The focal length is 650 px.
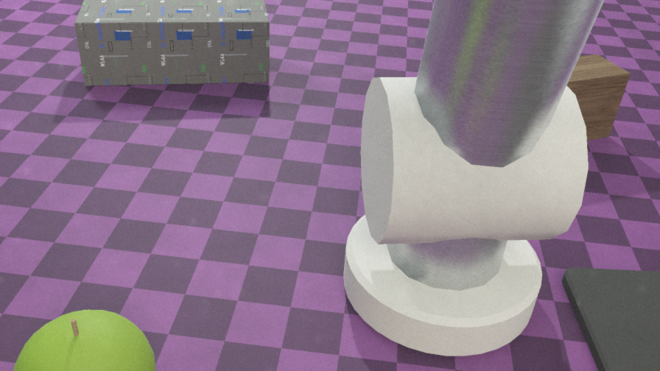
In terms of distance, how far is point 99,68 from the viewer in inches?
27.97

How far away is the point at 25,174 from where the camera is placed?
57.6 centimetres

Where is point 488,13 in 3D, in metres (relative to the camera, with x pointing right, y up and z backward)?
(0.074, 0.080, -0.305)

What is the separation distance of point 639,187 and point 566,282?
186 millimetres

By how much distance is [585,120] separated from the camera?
2.182 feet

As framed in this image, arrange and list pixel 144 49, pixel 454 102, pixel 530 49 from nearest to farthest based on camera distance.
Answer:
pixel 530 49, pixel 454 102, pixel 144 49

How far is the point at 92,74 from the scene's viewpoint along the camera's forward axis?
713mm

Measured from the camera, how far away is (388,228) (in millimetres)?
385

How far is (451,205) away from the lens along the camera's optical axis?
37.6cm

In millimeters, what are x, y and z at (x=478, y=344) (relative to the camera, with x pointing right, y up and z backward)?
(96, -104, -425)

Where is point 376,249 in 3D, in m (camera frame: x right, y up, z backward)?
(0.033, -0.046, -0.464)

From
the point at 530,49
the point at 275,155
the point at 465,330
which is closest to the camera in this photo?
the point at 530,49

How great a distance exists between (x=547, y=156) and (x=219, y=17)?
0.451 m

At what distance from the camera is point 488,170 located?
1.217ft

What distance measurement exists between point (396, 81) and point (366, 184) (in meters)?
0.084

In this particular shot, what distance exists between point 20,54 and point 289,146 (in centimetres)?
37.7

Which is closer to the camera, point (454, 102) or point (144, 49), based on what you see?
point (454, 102)

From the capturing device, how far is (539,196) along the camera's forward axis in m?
0.381

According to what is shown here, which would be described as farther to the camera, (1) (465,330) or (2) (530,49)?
(1) (465,330)

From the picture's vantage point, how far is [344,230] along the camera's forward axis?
53.6cm

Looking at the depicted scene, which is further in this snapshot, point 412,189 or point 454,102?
point 412,189

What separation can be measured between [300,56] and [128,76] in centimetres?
21.4

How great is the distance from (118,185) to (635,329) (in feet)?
1.390
